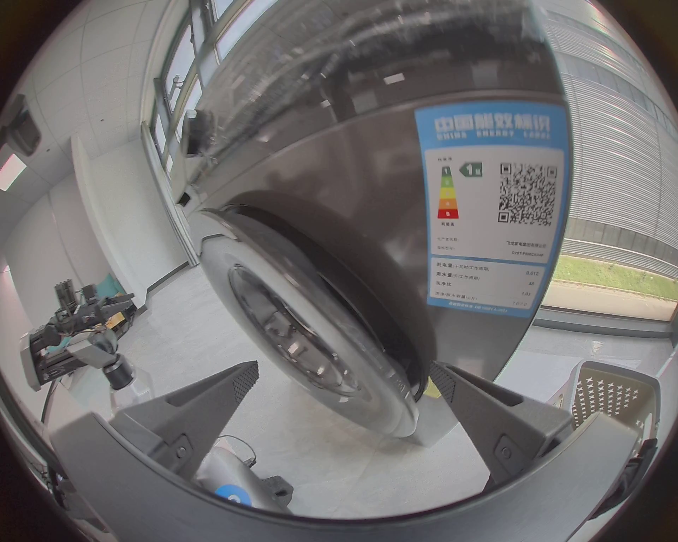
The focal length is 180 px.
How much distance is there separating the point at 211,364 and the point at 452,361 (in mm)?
1203

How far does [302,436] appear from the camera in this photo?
495 millimetres

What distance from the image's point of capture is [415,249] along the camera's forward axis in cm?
9.9

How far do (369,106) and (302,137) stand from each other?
1.75 inches

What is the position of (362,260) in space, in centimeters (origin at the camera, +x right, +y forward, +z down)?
(1.6, 12.5, -0.7)

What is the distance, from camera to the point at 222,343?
1.004 m

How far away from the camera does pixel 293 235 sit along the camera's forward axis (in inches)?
5.58

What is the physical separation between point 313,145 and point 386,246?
0.074 meters

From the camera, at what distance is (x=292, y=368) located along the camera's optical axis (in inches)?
16.24

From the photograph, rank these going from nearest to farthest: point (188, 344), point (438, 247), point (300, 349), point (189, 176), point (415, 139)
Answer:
point (415, 139)
point (438, 247)
point (189, 176)
point (300, 349)
point (188, 344)

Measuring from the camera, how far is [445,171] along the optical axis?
2.70 inches

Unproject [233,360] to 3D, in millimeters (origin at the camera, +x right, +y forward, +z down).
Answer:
(-579, 859, 493)

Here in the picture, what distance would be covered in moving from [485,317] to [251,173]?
0.202 metres

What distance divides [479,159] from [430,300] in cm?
8.6

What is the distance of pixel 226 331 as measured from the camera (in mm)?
1089

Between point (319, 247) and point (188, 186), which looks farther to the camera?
point (188, 186)

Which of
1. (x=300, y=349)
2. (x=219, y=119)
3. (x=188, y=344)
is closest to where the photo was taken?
(x=219, y=119)

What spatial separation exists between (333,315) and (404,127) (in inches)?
4.15

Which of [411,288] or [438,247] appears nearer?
[438,247]

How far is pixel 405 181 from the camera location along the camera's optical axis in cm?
8.1

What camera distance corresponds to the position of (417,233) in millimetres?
93

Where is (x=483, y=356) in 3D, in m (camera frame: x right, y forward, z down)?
(0.110, 0.110, 0.066)
